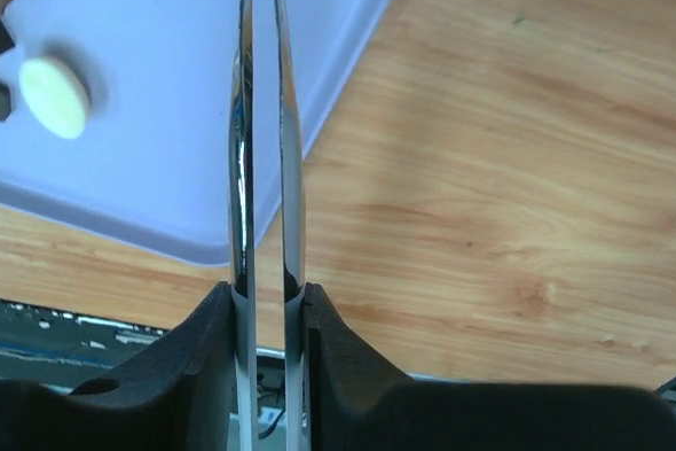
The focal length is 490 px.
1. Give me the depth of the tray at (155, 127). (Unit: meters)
Depth: 0.251 m.
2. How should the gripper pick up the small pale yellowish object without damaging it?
Grip it gently by its sides.
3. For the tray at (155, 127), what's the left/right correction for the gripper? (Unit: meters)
Roughly 0.064 m left for the tray at (155, 127).
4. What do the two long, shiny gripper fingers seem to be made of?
Polished metal
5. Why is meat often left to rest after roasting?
Resting helps the meat hold on to its juices when it is cut.
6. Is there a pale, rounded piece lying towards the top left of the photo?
Yes, a pale, rounded piece lies there.
